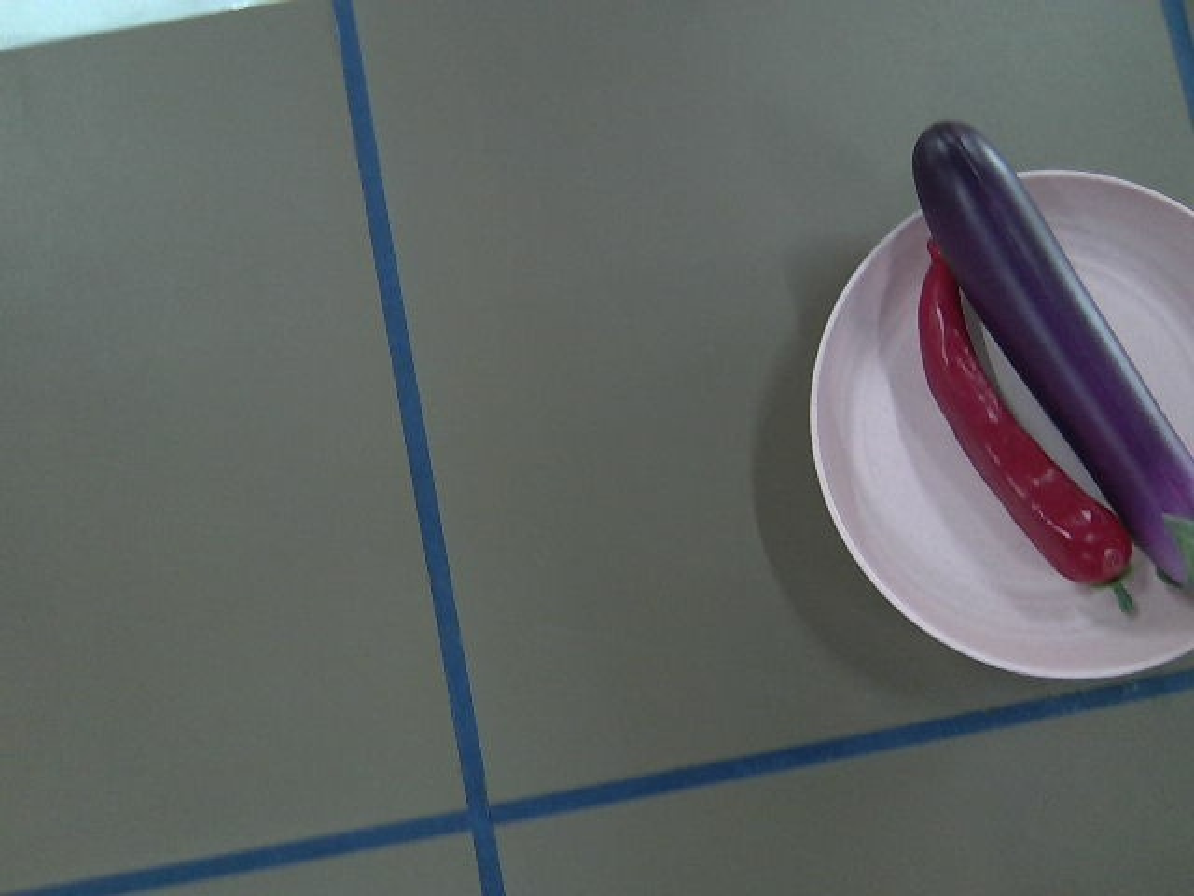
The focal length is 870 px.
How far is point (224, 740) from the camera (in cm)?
39.1
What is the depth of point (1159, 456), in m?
0.363
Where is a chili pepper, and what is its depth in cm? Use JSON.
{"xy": [1079, 536], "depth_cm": 37.0}
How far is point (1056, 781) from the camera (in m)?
0.398
